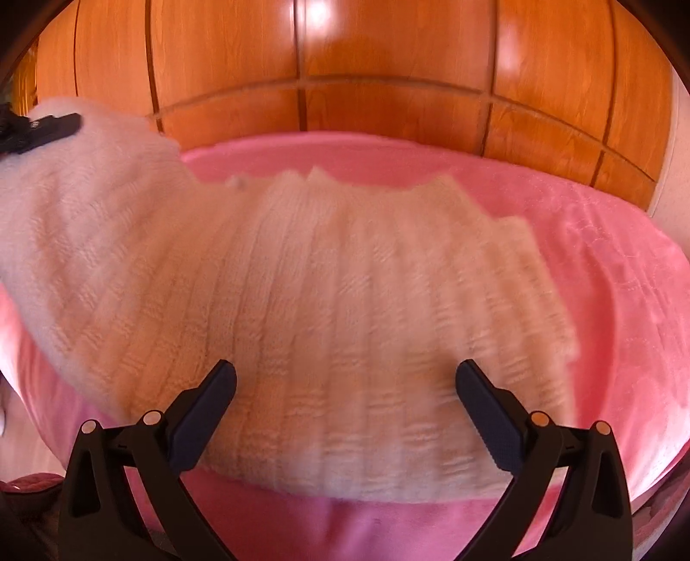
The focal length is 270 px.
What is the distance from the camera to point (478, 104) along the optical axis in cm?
40.7

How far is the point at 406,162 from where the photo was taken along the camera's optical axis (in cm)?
37.3

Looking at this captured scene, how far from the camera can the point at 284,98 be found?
0.439 m

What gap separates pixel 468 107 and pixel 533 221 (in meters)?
0.333

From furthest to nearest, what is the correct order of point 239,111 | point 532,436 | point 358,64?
point 239,111 → point 358,64 → point 532,436

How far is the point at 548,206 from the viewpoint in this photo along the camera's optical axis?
0.304m

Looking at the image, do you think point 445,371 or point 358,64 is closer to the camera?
point 445,371

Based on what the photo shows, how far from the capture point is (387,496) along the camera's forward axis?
8.9cm

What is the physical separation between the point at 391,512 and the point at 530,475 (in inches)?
3.25

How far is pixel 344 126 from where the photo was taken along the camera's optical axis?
48.4cm

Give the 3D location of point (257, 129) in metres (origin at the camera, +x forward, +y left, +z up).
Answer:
(0.489, 0.191, 0.352)

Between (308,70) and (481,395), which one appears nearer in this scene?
(481,395)

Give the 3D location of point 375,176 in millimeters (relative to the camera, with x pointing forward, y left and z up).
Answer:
(331, -42, 151)

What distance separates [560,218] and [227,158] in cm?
57.8

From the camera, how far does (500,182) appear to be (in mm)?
344

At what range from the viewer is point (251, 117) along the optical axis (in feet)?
1.535

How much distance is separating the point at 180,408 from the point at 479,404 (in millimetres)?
104

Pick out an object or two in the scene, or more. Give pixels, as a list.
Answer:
- cream knitted sweater (345, 310)
